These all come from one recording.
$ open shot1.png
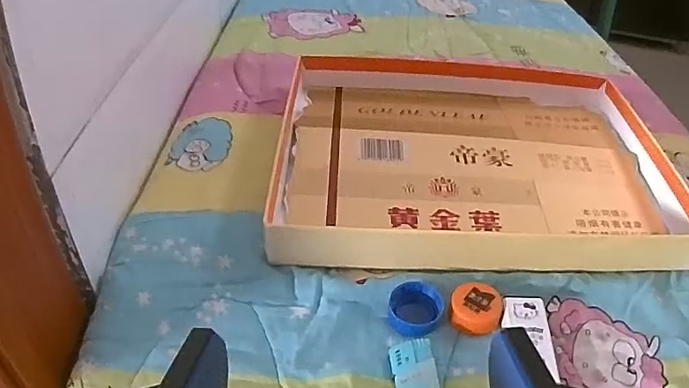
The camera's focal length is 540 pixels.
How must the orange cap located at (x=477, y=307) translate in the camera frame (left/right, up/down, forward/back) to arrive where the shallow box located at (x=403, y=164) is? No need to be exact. 3 cm left; 8 cm up; 11 cm forward
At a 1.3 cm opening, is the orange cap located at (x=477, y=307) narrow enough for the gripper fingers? no
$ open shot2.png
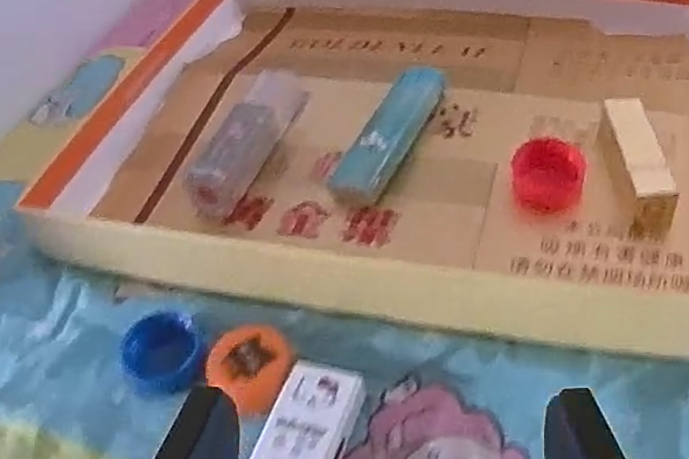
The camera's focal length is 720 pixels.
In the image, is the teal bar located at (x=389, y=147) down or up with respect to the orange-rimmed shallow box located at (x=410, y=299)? up
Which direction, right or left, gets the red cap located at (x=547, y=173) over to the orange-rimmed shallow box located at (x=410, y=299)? left
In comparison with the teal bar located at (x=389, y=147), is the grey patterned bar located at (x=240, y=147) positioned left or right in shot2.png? left
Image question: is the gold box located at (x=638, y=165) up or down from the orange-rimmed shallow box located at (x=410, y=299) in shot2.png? up
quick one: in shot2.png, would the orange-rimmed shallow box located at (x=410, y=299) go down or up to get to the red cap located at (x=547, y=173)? up
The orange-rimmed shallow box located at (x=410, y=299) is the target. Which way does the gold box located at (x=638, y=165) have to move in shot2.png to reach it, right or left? left
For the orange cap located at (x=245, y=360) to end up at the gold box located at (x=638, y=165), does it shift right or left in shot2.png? right
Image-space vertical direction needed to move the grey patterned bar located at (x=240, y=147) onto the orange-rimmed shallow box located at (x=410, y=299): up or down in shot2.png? down
